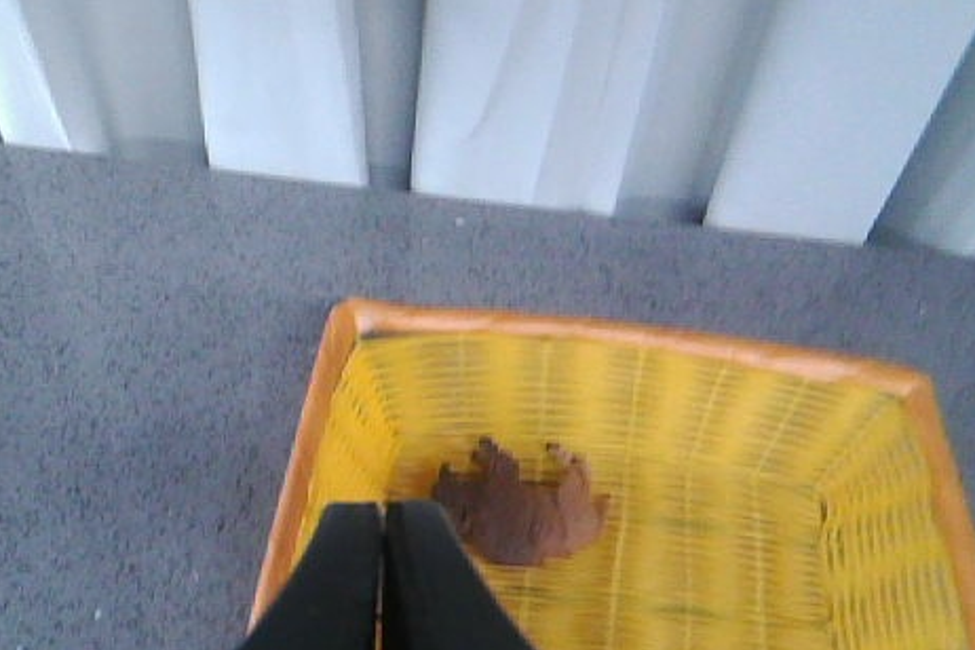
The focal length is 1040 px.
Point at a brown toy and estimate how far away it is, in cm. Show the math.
Location: (520, 503)
Edge pixels: (483, 440), (560, 556)
Size in the image = sqrt((560 - 483)^2 + (556 - 440)^2) = 139 px
Actual size: about 6.4 cm
Distance from the camera = focal length * actual size / size in the image = 1040 * 6.4 / 139 = 47.9 cm
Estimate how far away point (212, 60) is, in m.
0.594
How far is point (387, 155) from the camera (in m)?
0.648
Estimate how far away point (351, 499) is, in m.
0.477
